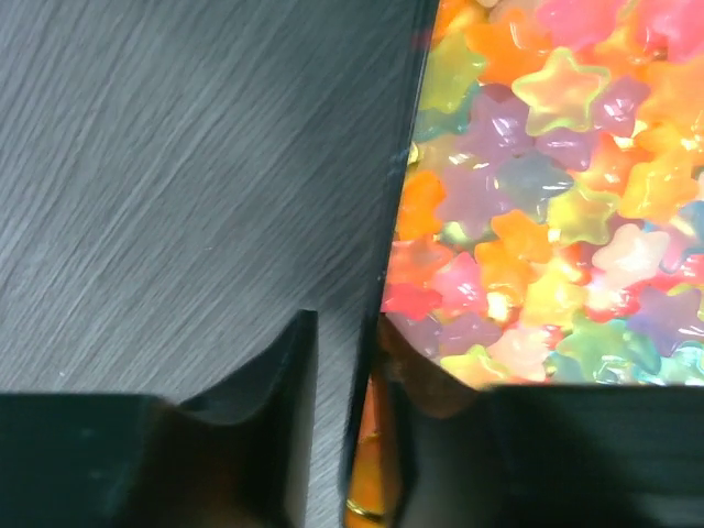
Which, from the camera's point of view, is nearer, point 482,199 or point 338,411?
point 482,199

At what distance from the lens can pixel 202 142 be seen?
0.142 m

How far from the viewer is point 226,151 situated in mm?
143

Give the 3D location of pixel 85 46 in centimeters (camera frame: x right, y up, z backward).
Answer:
(-8.5, 7.0, -13.6)

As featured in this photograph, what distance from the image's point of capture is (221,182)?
0.480 ft

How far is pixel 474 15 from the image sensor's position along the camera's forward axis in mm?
115

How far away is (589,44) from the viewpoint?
109 mm

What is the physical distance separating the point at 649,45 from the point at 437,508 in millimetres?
120

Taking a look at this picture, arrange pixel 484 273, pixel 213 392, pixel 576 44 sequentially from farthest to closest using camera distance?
pixel 484 273, pixel 576 44, pixel 213 392

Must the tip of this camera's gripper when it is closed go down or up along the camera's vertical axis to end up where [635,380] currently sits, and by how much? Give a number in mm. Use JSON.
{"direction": "down", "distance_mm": 19}

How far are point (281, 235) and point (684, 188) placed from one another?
4.80 inches

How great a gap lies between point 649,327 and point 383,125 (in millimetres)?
103

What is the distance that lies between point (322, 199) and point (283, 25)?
0.053 meters

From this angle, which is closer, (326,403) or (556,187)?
(556,187)

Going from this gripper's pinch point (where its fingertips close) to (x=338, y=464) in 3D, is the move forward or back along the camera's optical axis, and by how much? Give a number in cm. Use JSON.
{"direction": "forward", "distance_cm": 3.5}

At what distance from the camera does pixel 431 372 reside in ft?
0.294

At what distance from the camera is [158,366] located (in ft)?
0.579

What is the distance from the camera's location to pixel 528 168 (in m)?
0.121

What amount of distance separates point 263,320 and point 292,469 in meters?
0.077

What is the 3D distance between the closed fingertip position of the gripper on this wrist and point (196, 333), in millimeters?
62

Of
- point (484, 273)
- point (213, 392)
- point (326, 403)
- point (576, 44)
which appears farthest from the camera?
point (326, 403)

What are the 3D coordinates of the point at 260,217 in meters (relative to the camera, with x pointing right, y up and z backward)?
(-0.032, 0.017, -0.149)

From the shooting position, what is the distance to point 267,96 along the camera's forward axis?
0.135m

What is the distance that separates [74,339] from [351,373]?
11.5 centimetres

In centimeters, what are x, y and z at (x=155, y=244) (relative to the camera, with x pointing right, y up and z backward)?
(-7.2, 0.8, -15.7)

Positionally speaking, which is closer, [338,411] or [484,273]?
[484,273]

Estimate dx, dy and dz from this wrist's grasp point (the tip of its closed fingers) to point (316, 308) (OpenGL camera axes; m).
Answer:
(-0.010, 0.003, -0.010)
